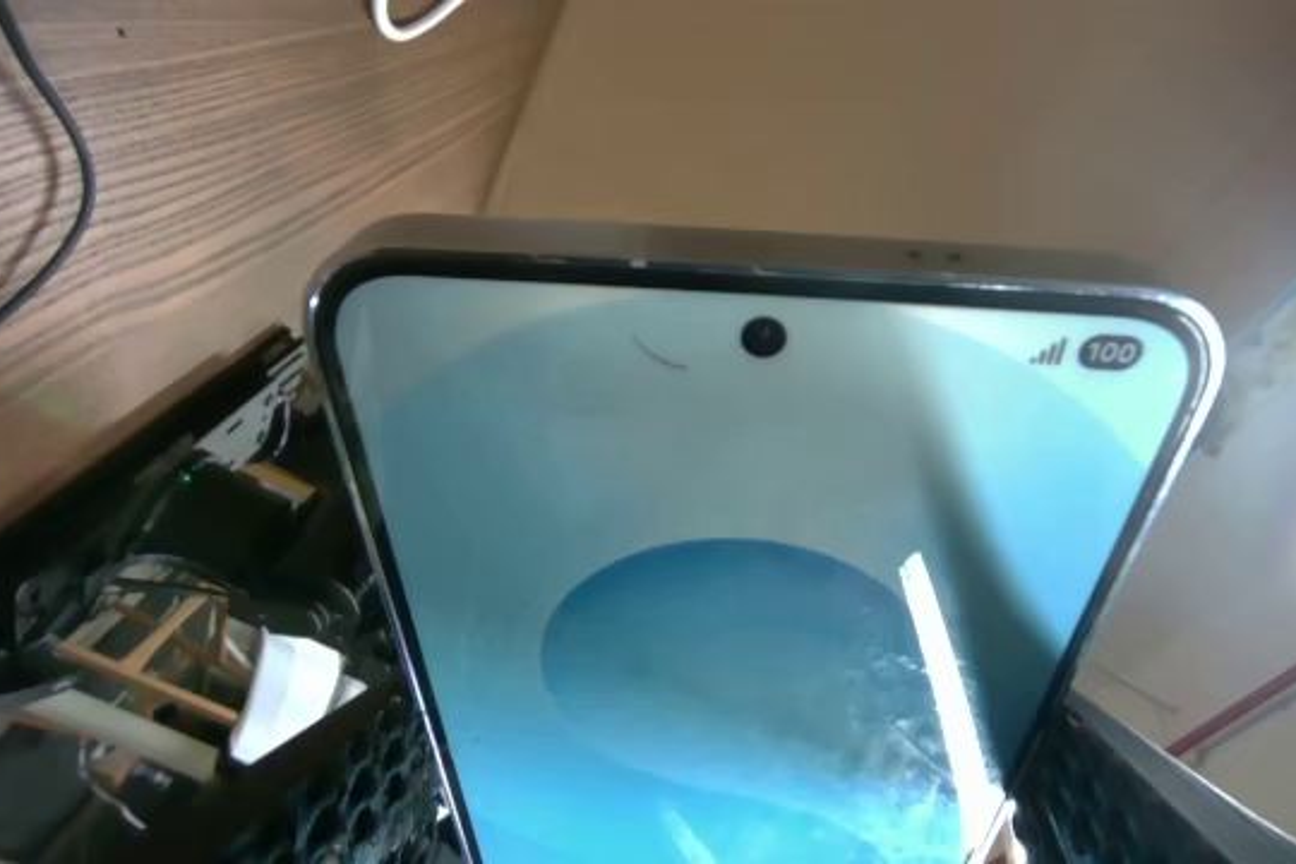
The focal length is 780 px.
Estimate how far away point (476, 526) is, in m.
0.073
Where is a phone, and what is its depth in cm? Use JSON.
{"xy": [759, 466], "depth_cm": 6.9}
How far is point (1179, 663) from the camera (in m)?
2.588
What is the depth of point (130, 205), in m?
0.334
